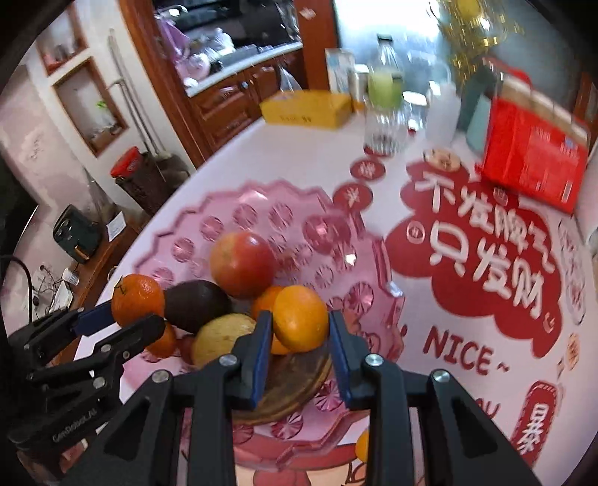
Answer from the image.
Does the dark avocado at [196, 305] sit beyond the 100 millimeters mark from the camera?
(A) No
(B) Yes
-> B
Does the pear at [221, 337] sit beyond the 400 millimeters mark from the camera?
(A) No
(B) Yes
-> A
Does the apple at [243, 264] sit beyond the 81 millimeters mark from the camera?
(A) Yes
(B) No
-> A
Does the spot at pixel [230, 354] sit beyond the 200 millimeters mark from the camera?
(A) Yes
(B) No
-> B
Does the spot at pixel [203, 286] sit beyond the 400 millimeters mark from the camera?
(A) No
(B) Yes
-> A
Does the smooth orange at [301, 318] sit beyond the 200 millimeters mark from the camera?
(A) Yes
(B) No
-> B
